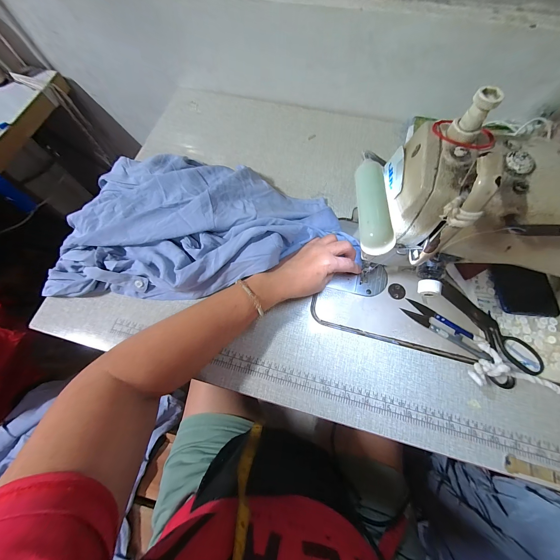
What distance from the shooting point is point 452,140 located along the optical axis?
170 millimetres

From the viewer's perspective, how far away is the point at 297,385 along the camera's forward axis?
31.9 centimetres

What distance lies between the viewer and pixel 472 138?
0.547 ft

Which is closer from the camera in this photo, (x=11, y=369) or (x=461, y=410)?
(x=461, y=410)

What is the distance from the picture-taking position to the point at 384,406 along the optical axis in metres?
0.31

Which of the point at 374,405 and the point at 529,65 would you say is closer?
the point at 374,405

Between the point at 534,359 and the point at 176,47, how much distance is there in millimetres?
793

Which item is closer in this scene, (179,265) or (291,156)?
(179,265)

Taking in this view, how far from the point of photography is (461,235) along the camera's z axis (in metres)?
0.19

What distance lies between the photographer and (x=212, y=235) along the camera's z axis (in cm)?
36.9

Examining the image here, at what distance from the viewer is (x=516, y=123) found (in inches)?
16.85

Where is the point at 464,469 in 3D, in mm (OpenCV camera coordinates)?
(361, 370, 482)

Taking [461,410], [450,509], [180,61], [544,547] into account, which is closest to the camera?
[461,410]

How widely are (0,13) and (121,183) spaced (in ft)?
1.62

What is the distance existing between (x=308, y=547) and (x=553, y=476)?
0.29 m

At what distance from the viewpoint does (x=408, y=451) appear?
20.44 inches

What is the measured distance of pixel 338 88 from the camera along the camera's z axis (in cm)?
45.7

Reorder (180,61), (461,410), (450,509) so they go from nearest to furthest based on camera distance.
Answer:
(461,410) < (450,509) < (180,61)

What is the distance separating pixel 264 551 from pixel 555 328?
1.434 feet

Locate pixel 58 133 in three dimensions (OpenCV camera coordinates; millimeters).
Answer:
(-629, -417, 703)

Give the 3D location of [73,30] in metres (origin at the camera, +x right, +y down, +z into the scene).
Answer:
(-0.406, -0.490, 0.485)

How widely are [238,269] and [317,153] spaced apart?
285 mm

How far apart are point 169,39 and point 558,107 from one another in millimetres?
691
